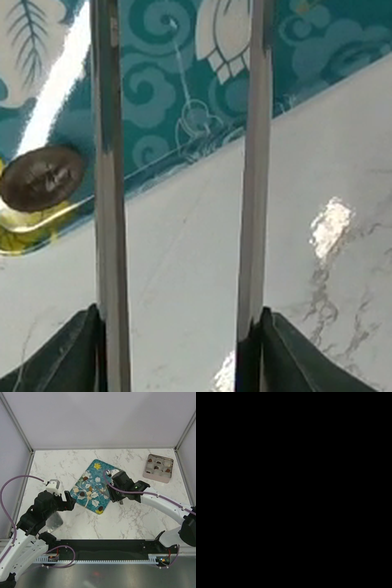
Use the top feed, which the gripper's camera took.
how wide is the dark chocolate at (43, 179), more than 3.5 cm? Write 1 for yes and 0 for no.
0
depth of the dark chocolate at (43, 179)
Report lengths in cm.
roughly 25.9 cm
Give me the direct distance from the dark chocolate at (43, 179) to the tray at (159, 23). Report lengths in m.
roughly 0.077 m
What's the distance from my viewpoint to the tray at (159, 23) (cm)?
roughly 25.8 cm
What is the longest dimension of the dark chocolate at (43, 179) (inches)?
roughly 1.5 in
